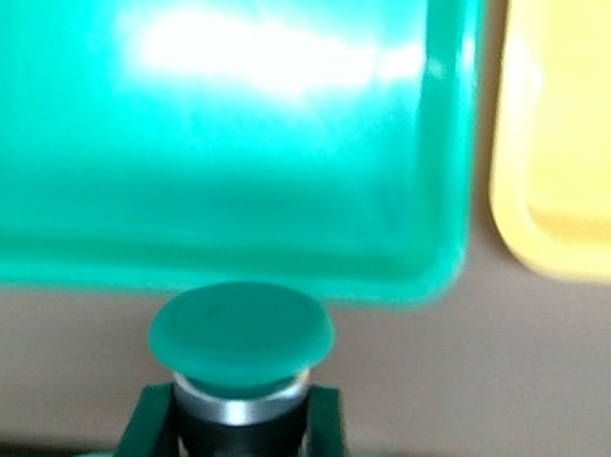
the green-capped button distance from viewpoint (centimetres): 14.9
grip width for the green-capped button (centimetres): 3.9
